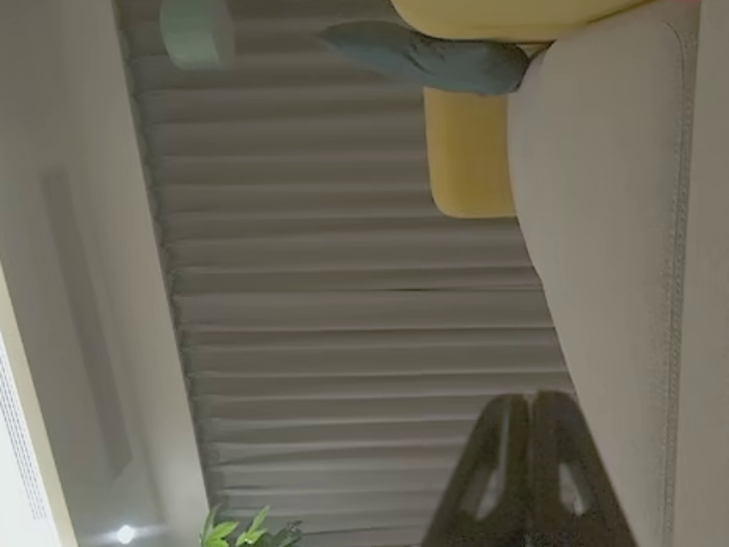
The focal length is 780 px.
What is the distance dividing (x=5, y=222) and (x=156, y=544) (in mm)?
1961

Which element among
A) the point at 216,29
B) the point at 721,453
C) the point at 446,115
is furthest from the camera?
the point at 216,29

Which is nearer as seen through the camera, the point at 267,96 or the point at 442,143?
the point at 442,143

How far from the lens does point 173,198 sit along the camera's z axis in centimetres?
414.5

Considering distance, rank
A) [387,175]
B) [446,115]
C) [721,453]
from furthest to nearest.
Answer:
[387,175]
[446,115]
[721,453]

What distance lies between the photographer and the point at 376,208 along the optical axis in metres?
3.98

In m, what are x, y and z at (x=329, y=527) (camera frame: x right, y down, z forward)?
(-0.207, 1.463, 4.460)

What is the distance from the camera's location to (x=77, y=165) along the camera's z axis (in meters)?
4.10

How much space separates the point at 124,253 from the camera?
4.19m

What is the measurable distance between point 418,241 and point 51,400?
1813 millimetres

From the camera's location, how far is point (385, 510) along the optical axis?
4.39m

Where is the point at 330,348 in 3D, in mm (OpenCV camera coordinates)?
(-171, 399, 4190)

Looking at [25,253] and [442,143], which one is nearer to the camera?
[442,143]

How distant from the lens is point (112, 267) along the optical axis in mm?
4213

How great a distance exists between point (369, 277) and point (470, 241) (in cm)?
55.0

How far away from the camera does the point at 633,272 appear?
2.199ft

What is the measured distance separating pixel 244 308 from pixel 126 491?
3.700ft

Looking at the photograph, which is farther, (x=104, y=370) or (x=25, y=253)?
(x=104, y=370)

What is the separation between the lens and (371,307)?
161.37 inches

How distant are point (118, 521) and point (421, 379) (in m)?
1.69

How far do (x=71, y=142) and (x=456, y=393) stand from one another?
222.8 cm

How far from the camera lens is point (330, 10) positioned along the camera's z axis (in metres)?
3.77

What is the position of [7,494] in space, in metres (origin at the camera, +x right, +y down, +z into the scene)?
(-1.307, 0.828, 3.088)
